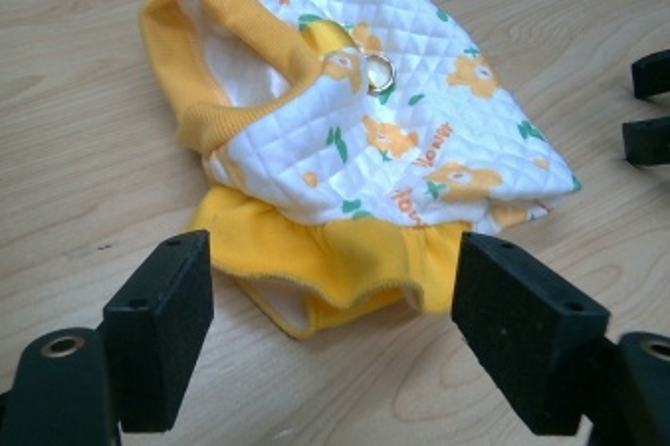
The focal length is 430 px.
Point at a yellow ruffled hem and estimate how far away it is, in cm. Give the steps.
Pixel: (349, 264)
Endpoints: (313, 332), (330, 222)
Span in the image = sqrt((330 - 313)^2 + (332 - 222)^2) = 111 px
Actual span: about 3.8 cm
Depth = focal length * actual span / span in the image = 430 * 3.8 / 111 = 14.7 cm
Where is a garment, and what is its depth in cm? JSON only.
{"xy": [355, 173], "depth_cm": 16.9}
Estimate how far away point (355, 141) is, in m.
0.182
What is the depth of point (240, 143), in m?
0.151
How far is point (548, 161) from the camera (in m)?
0.179
